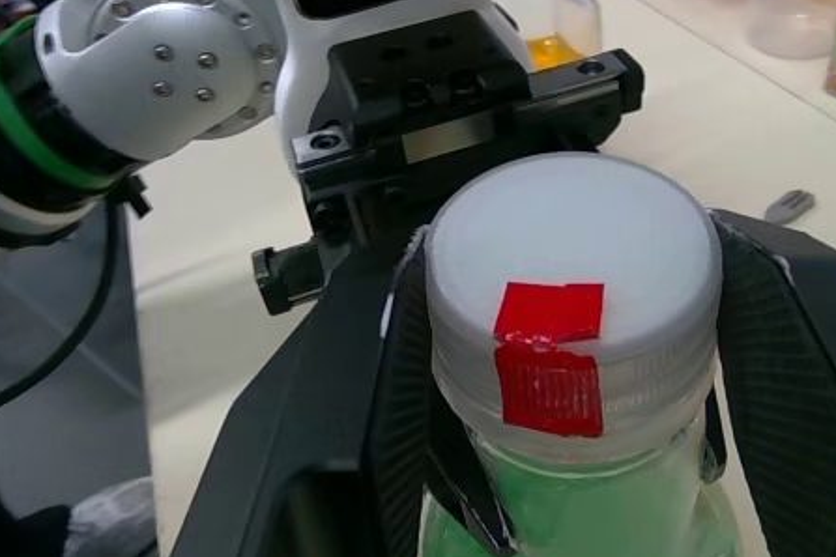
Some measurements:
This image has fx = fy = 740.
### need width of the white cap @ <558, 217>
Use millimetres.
approximately 33 millimetres

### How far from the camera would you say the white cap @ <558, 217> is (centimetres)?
approximately 9.2 centimetres

